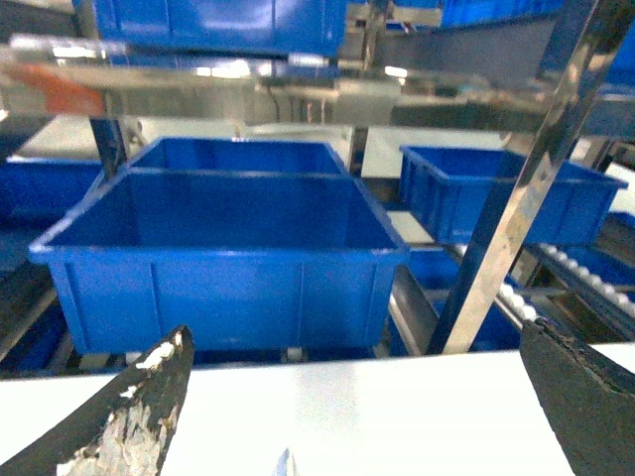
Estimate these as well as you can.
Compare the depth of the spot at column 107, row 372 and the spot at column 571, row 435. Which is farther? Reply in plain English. The spot at column 107, row 372 lies farther out.
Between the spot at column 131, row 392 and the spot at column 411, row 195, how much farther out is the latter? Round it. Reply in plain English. 102 centimeters farther.
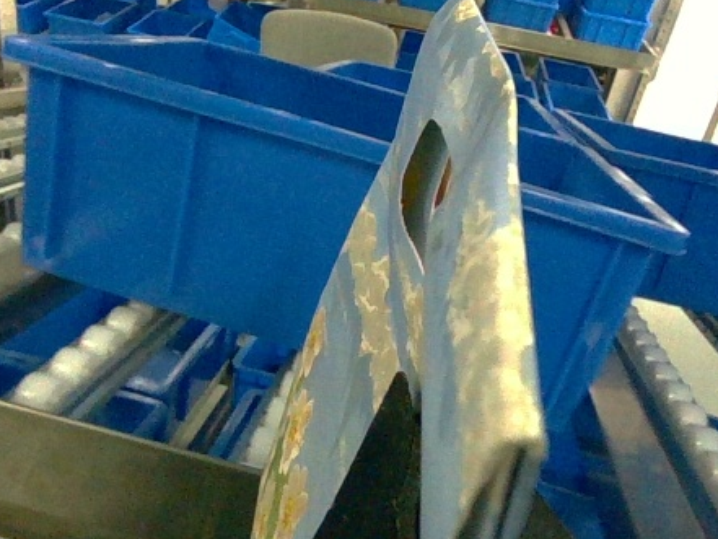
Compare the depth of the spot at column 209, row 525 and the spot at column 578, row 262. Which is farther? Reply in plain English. The spot at column 578, row 262 lies farther out.
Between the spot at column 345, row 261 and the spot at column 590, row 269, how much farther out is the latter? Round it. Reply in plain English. 28 centimeters farther.
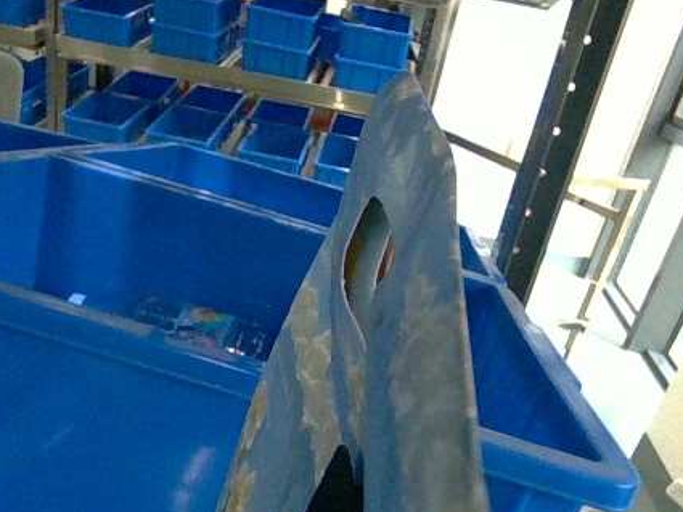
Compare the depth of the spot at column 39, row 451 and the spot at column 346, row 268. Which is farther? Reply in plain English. The spot at column 39, row 451 lies farther out.
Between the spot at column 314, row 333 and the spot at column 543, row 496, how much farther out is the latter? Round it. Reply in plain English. 15 centimeters farther.
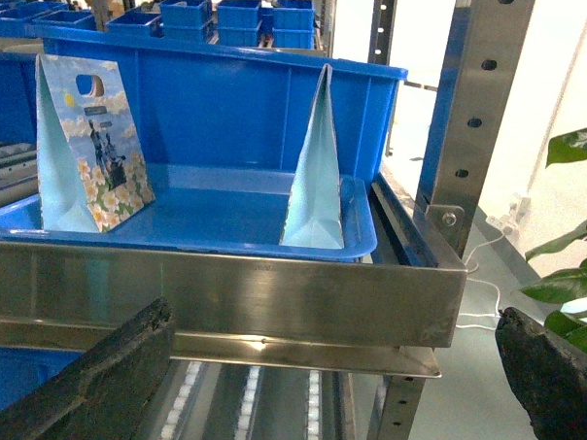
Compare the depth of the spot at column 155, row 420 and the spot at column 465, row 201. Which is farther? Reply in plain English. The spot at column 155, row 420 lies farther out.
